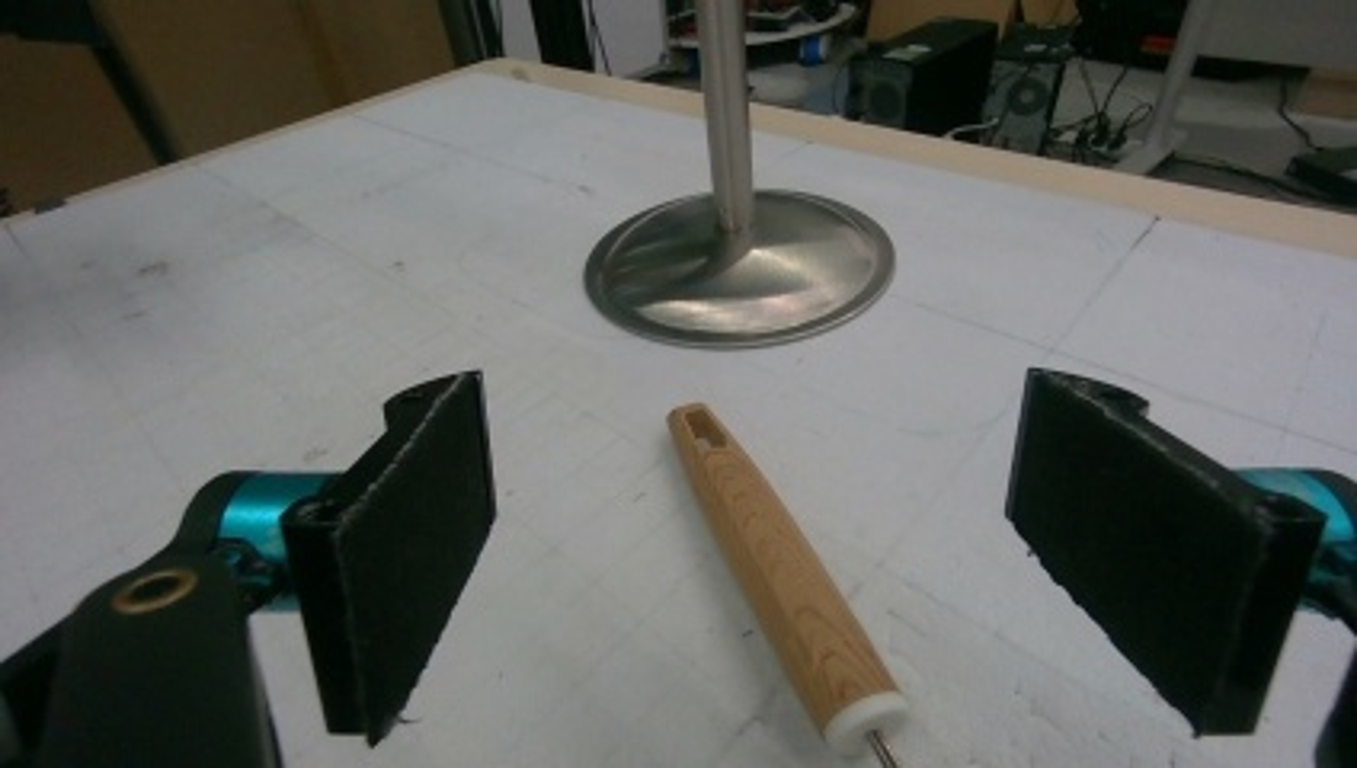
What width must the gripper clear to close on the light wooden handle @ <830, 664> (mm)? 20 millimeters
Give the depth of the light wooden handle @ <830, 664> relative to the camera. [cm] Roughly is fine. 15 centimeters
